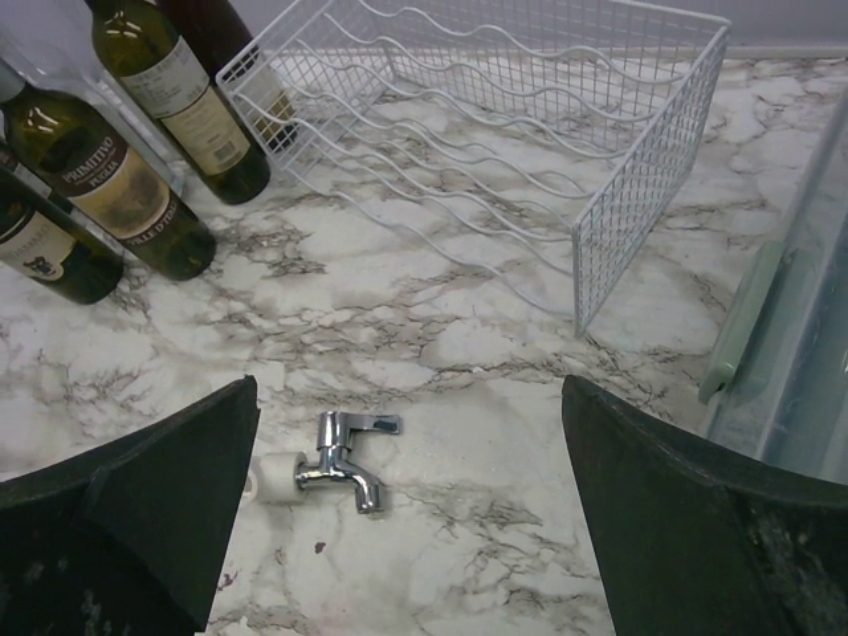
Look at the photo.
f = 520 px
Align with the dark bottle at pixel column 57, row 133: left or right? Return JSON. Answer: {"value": "left"}
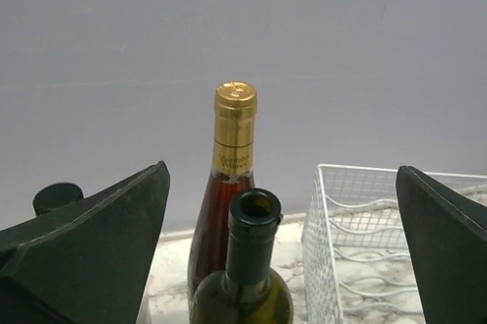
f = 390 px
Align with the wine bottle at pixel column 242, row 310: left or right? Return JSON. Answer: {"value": "left"}
